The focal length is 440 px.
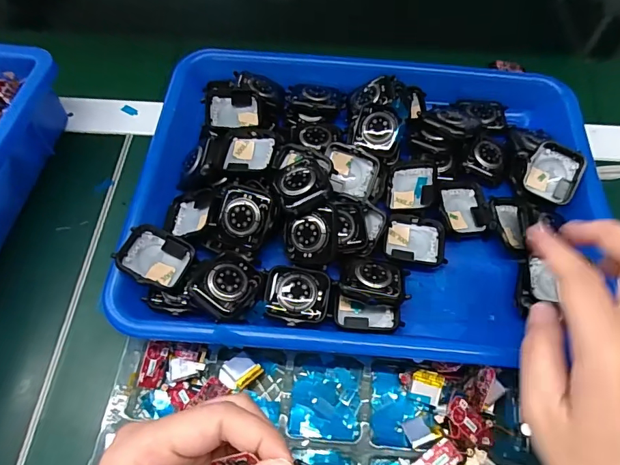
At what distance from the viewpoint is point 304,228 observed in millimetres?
287

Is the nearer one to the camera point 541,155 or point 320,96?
point 541,155

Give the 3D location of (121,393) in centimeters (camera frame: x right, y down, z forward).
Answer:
(-11.4, 9.8, 26.8)

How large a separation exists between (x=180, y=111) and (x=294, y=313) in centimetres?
19.2

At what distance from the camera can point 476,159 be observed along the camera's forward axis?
331 millimetres

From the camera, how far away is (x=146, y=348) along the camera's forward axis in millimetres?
278

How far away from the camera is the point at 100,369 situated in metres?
0.30

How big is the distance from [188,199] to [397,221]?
15.1 cm

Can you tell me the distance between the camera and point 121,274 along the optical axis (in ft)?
0.91

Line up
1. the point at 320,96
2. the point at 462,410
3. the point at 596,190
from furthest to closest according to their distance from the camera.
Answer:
1. the point at 320,96
2. the point at 596,190
3. the point at 462,410

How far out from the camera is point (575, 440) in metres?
0.19

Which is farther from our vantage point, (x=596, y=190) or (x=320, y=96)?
(x=320, y=96)

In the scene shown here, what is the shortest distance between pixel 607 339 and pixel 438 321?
4.22 inches

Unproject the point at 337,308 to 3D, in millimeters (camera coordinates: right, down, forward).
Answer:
(18, 49, 281)

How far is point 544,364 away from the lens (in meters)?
0.21

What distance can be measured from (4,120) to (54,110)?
0.178 ft

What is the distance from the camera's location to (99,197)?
0.35m

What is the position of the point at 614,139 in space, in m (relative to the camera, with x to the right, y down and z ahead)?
(0.300, -0.092, 0.431)

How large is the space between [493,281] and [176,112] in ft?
0.87

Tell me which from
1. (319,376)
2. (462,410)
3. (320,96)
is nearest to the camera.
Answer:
(462,410)

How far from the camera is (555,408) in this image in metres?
0.20

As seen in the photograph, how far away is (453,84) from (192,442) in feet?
1.12

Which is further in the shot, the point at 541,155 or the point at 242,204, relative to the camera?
the point at 541,155
